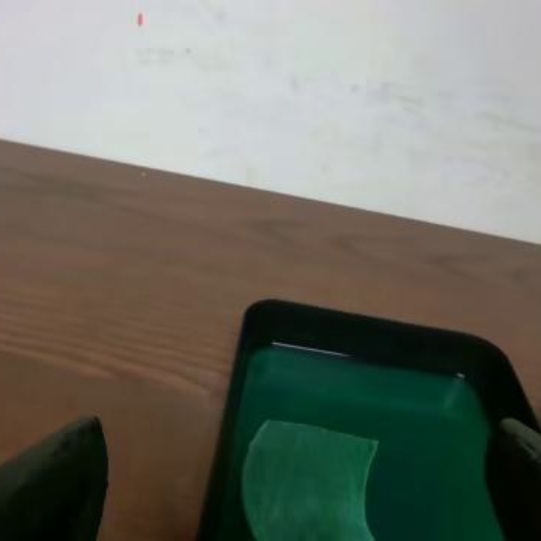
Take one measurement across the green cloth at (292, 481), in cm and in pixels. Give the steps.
Physical size ≈ 6.2 cm
Edge pixels: (242, 479), (365, 485)
Size in pixels = √((365 - 242)² + (485 - 479)²) = 123 px
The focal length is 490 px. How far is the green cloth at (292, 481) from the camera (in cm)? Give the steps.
Depth = focal length · physical size / size in pixels = 490 · 6.2 / 123 = 24.7 cm
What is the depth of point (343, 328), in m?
0.353
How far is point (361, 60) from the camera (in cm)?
50.2
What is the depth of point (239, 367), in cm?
31.9
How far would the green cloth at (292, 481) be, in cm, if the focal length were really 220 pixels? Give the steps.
Depth = focal length · physical size / size in pixels = 220 · 6.2 / 123 = 11.1 cm
